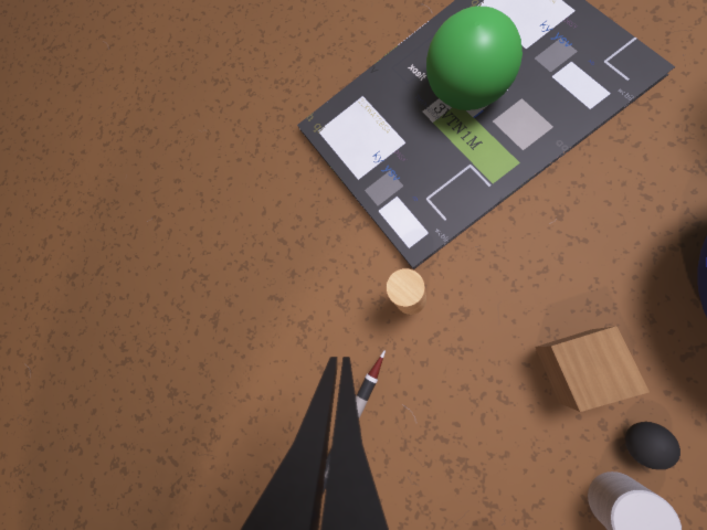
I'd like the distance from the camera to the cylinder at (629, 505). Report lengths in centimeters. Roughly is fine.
21 centimeters.
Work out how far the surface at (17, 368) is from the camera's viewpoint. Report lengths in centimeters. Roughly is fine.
35 centimeters.
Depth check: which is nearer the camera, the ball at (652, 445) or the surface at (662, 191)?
The ball at (652, 445).
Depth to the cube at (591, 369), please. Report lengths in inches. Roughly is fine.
9 inches.
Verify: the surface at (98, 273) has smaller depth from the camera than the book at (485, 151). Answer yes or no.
No.
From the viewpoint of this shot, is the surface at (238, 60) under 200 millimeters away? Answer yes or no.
No.
